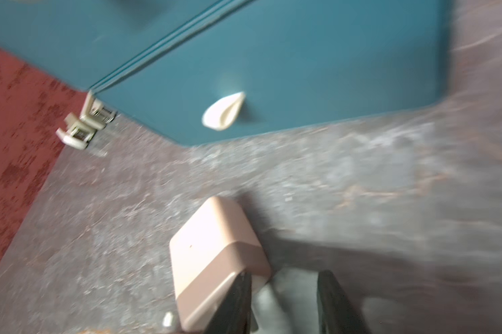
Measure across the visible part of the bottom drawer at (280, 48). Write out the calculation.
Actual span: about 13.3 cm
Edge pixels: (134, 73), (448, 21)
Apparent span = sqrt((448 - 134)^2 + (73 - 21)^2) = 318 px
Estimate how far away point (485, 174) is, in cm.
8.2
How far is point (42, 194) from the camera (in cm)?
40.4
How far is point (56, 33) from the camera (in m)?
0.098
